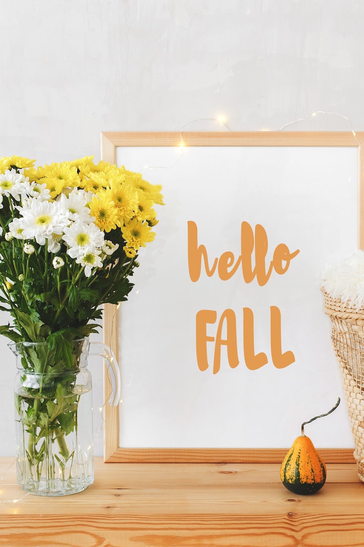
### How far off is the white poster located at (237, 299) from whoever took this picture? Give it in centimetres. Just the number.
92.9

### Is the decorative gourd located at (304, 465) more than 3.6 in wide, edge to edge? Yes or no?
No.

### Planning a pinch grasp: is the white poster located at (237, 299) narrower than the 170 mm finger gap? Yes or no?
No.

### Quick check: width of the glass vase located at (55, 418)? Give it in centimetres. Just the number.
13.7

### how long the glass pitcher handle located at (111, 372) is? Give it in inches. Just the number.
3.6

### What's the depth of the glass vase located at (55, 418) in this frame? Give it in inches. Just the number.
31.7

